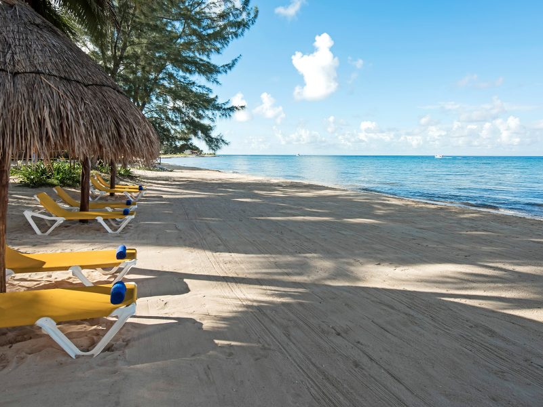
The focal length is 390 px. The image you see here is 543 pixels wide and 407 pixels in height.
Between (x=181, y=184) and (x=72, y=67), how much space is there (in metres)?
16.2

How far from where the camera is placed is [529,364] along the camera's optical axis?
289cm

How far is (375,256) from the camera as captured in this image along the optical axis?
584 cm

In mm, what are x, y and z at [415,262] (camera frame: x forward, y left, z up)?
(5530, -2048, -839)

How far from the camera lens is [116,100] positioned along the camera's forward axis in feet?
10.7

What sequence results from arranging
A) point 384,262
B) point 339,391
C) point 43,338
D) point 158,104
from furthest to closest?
1. point 158,104
2. point 384,262
3. point 43,338
4. point 339,391

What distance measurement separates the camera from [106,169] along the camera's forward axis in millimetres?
18636

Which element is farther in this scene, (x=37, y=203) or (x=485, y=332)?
(x=37, y=203)

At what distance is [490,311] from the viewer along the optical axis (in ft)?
12.6

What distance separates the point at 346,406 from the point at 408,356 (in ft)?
2.77

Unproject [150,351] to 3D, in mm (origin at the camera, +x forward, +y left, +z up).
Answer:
(2860, 905, -1107)

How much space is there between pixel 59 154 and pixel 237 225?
4.83 meters

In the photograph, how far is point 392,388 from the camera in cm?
255

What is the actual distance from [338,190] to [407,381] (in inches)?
612

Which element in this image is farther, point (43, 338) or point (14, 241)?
point (14, 241)

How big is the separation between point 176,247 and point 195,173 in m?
23.7

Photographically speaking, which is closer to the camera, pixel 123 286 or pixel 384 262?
pixel 123 286

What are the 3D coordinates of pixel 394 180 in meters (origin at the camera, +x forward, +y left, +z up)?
(31.15, -9.85, 1.88)

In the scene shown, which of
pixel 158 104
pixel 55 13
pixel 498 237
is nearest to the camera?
pixel 498 237

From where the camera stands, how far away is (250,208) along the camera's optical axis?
10688mm

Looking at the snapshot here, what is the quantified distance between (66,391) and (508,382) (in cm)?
288

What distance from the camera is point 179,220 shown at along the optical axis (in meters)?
8.46

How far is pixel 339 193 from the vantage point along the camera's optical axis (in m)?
15.9
